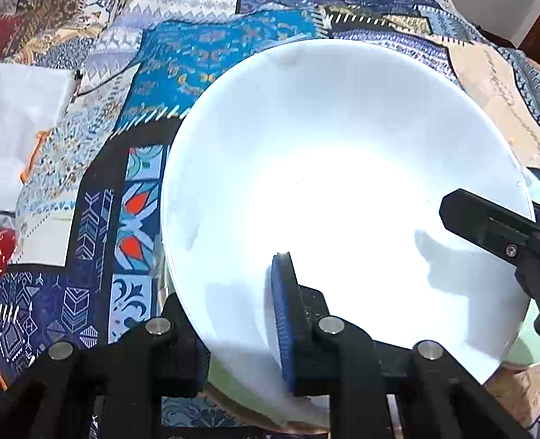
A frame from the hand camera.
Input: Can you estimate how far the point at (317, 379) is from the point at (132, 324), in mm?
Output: About 144 millimeters
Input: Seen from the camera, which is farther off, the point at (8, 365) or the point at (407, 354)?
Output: The point at (8, 365)
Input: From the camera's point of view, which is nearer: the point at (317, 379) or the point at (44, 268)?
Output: The point at (317, 379)
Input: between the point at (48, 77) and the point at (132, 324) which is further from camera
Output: The point at (48, 77)
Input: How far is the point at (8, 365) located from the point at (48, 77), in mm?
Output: About 426 millimeters
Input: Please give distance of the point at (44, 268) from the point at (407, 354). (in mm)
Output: About 222 millimeters
